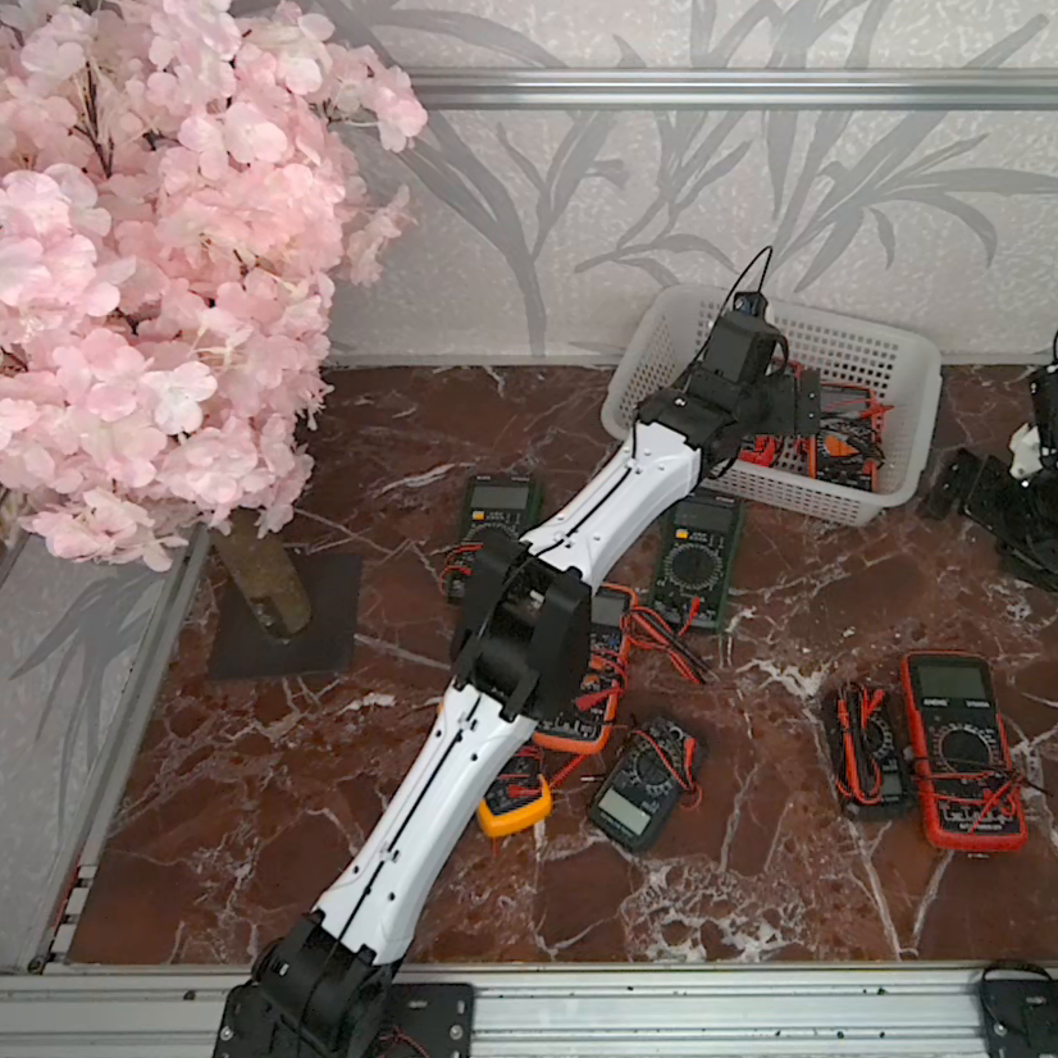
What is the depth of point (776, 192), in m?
1.088
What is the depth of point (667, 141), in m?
1.035
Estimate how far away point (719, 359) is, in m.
0.864
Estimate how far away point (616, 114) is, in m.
1.008
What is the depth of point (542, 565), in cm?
70.3
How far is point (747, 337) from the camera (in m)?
0.849
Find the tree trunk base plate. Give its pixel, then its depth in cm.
(328, 637), 97.7 cm
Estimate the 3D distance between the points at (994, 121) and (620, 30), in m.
0.415
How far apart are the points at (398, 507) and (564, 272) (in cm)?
35.1
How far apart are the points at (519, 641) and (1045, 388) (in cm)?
46.2
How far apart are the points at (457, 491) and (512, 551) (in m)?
0.421
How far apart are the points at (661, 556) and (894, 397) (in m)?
0.364
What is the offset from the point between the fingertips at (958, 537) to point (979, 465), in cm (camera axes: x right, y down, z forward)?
-0.7, -7.1, -7.8
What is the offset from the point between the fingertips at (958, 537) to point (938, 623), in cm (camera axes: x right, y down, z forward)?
0.7, 9.9, 8.8
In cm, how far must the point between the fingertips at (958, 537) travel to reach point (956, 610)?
13.5
